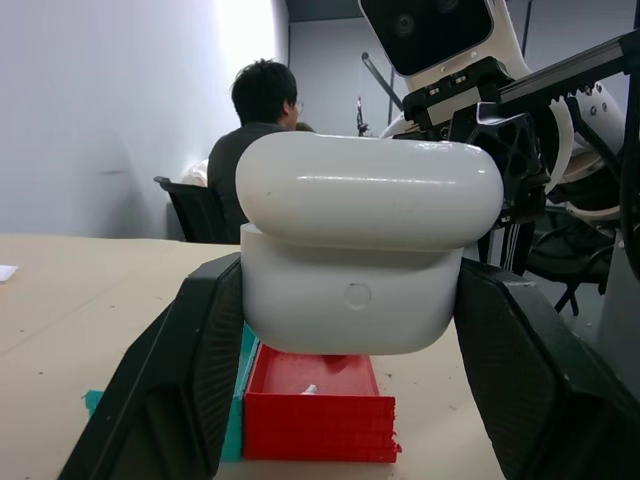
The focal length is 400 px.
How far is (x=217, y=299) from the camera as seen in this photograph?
74mm

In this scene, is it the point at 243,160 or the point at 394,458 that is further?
the point at 394,458

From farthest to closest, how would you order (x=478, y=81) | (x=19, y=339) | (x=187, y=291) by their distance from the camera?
(x=19, y=339), (x=478, y=81), (x=187, y=291)

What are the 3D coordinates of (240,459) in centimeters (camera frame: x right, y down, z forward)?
(-3.8, 11.1, 19.7)

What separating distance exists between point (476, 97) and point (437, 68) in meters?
0.021

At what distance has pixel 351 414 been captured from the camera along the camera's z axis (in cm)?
19.1

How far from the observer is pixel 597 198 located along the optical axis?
240 mm

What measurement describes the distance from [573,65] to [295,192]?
0.105 metres

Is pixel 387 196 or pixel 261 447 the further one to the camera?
pixel 261 447

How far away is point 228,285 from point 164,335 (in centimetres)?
1.9

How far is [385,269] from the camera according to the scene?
0.085 metres

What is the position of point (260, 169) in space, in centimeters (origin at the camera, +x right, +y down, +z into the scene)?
(-1.1, -1.4, 7.7)

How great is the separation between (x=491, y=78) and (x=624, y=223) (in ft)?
0.228

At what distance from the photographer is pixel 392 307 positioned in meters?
0.086

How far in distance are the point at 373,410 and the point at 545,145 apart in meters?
0.141

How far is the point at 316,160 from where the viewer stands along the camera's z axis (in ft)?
0.253

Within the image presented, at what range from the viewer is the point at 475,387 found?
8.2 centimetres

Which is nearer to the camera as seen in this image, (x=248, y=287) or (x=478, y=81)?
(x=248, y=287)

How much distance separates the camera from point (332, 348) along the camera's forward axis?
0.294ft

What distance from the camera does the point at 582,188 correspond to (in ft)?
0.782

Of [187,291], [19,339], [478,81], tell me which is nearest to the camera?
[187,291]

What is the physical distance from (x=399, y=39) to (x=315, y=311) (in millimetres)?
124

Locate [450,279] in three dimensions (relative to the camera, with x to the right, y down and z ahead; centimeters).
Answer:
(3.0, 0.9, 8.7)
